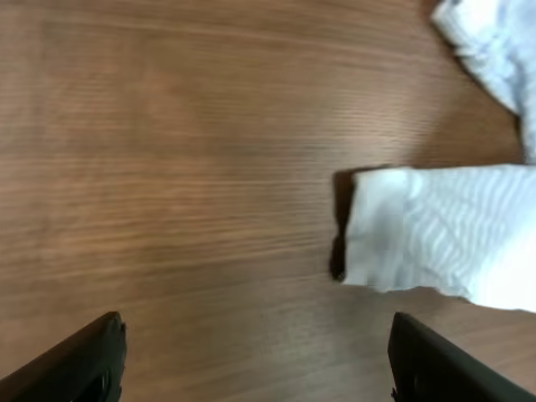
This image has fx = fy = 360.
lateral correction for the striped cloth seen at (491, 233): right
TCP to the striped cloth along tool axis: 15.6 cm
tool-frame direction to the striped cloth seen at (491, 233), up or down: down
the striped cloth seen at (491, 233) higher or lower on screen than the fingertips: higher
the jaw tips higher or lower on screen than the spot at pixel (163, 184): lower
